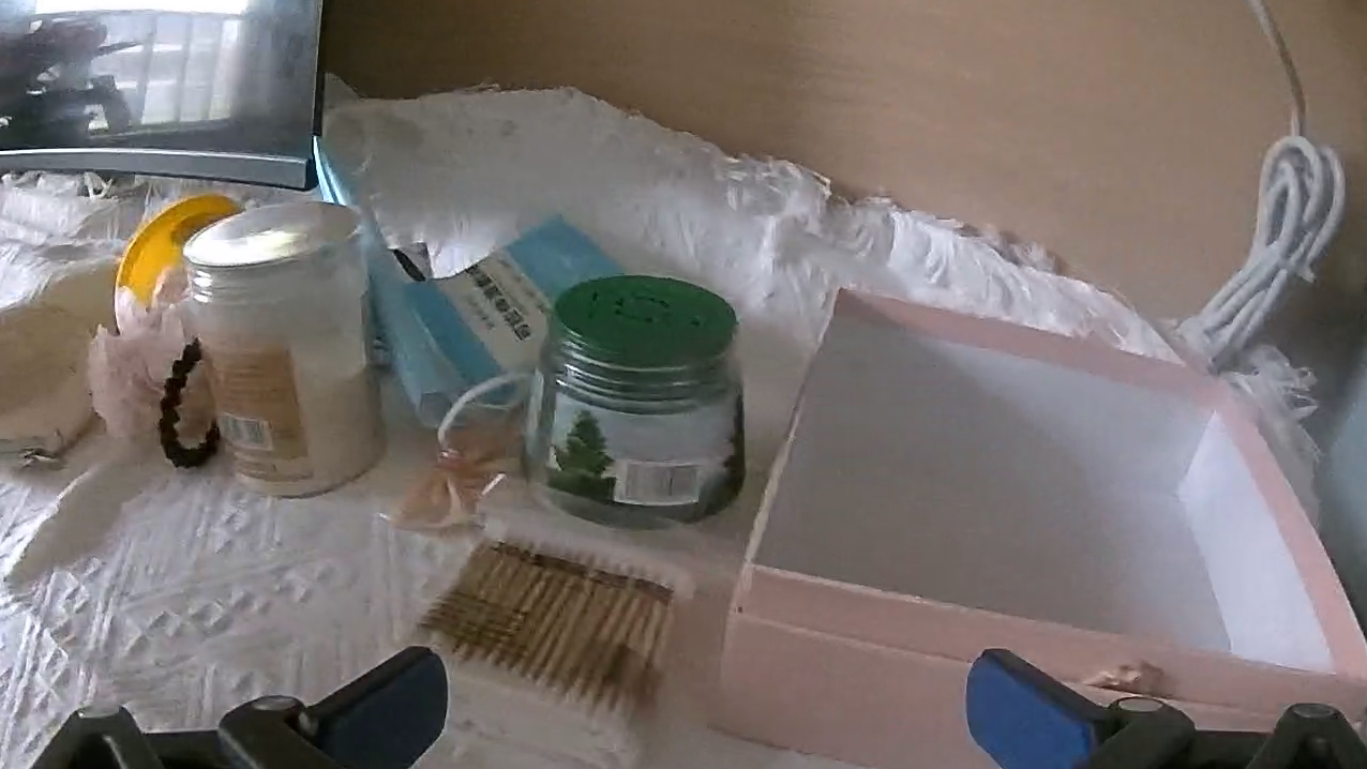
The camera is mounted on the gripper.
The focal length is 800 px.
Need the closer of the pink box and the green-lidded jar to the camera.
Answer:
pink box
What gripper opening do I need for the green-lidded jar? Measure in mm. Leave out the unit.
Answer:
73
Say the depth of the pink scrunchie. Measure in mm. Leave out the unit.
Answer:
281
